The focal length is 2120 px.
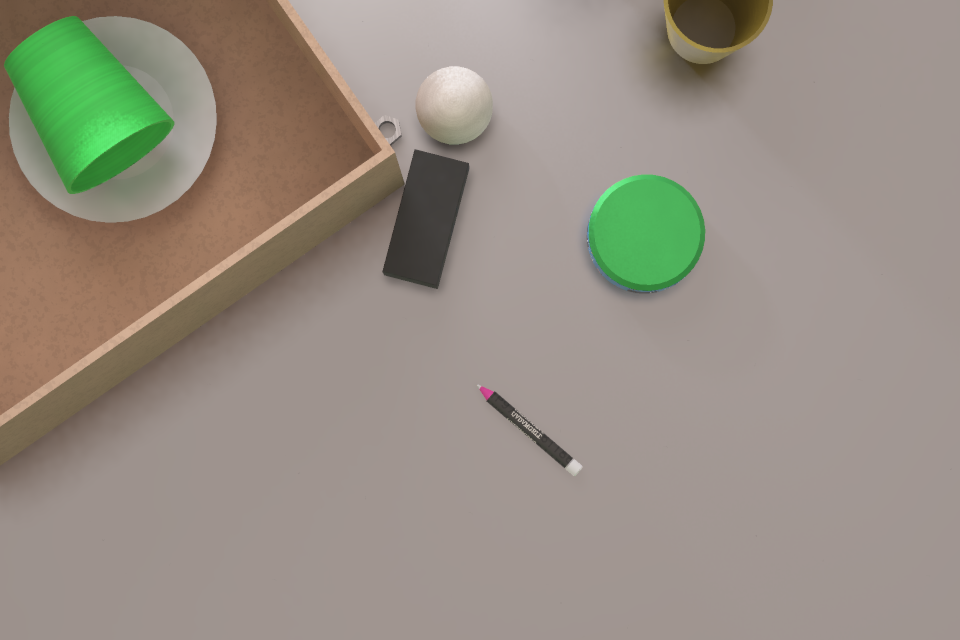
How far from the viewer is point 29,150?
61.42 inches

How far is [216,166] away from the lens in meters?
1.574

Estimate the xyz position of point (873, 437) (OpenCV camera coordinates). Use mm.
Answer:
(290, 86, 1563)

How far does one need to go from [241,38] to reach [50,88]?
0.523 ft

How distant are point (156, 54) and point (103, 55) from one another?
65 mm

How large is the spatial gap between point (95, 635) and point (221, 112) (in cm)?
39.6

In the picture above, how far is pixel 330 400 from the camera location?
1.566 metres

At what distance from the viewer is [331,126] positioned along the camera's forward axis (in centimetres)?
157.6

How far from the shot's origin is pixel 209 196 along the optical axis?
1573 mm

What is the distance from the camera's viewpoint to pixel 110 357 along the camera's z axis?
1.428 meters

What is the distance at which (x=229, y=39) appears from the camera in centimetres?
158.0

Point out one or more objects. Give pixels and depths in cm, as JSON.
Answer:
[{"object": "can", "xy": [645, 233], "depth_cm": 153.8}, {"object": "pen", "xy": [531, 431], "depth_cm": 155.4}]

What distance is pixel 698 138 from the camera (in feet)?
5.174

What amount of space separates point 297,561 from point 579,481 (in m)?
0.215

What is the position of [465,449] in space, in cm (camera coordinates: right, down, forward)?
(-1.1, 9.5, 156.4)
